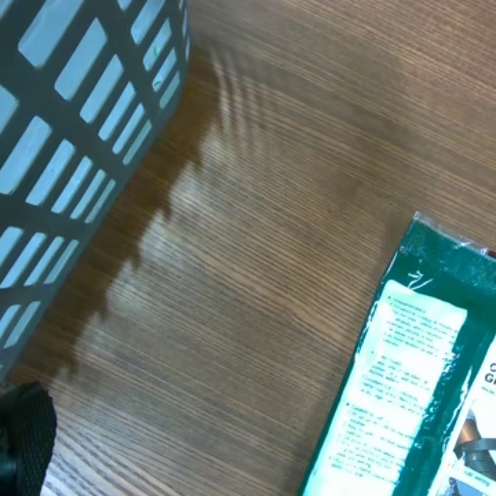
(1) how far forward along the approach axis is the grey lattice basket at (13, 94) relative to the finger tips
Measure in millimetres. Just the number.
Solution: 57
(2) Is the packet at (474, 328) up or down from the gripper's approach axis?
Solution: down
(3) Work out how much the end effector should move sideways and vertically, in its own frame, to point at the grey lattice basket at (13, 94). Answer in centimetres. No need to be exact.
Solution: left: 7, up: 6
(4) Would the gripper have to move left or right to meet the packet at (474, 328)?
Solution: right
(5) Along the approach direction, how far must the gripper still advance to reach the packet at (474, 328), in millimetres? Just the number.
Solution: 150
